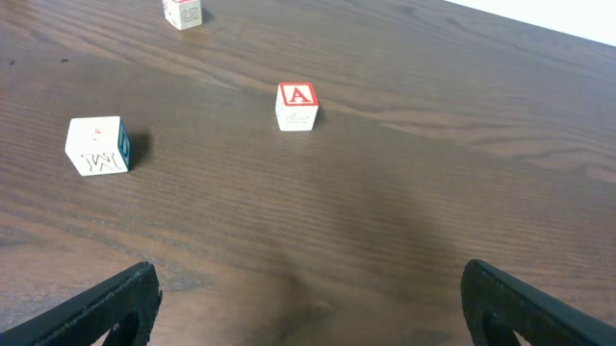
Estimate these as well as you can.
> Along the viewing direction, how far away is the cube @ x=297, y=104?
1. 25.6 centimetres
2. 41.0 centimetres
1.
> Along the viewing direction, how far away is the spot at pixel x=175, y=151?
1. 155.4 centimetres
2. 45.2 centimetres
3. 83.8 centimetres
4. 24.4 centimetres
4.
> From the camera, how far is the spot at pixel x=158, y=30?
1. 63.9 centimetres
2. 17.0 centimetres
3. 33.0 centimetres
3.
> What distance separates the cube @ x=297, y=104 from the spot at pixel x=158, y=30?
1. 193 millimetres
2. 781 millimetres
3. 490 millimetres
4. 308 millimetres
1.
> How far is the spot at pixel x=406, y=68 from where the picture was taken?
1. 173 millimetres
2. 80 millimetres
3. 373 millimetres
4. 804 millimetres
3.
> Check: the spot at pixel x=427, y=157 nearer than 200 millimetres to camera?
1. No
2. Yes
1.
